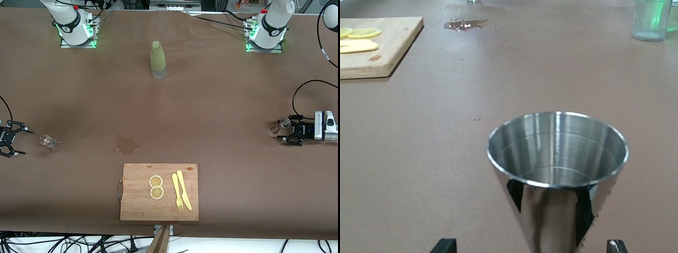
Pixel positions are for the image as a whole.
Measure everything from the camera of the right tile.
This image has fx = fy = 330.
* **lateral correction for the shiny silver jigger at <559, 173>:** Right.
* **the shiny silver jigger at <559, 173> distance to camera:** 127 mm.
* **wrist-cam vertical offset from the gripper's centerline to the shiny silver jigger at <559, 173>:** 47 mm up.
